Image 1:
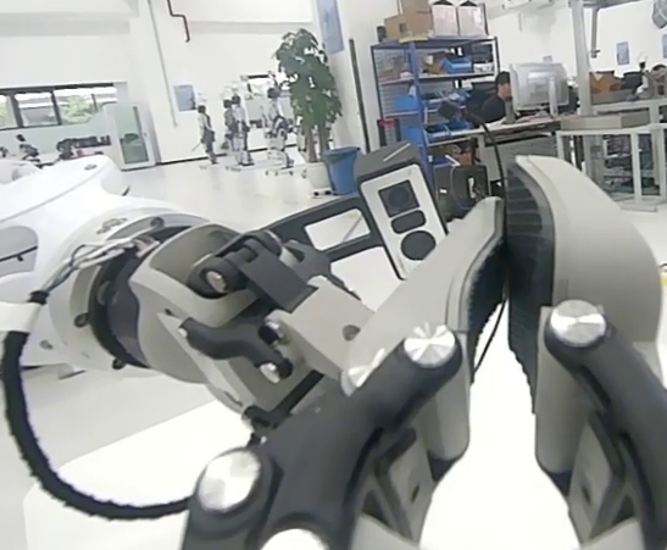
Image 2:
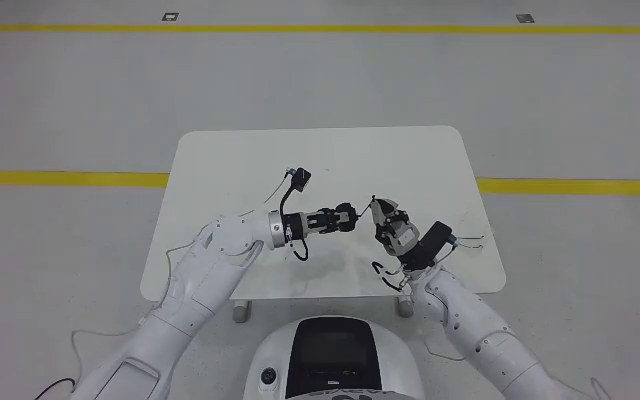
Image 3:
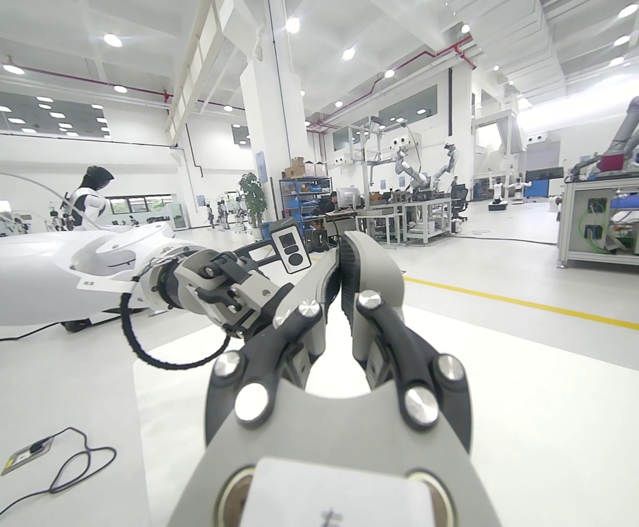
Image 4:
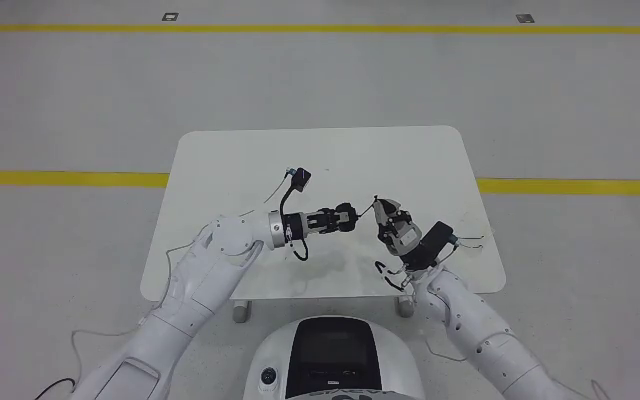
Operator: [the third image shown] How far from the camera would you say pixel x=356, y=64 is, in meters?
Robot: Approximately 5.61 meters.
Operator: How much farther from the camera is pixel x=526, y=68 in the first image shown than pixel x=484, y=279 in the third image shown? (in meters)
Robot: 1.47 meters.
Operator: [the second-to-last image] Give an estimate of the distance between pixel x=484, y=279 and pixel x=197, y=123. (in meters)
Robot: Approximately 8.37 meters.
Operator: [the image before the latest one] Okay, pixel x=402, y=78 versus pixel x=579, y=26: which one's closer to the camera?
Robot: Pixel x=579, y=26.
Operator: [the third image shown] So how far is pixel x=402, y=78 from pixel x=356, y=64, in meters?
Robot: Approximately 1.56 meters.
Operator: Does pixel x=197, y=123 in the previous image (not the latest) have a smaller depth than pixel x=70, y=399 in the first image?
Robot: No.
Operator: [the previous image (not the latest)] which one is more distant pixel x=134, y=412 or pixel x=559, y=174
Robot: Pixel x=559, y=174.
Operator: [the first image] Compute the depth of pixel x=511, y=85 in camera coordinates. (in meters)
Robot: Approximately 3.88 meters.
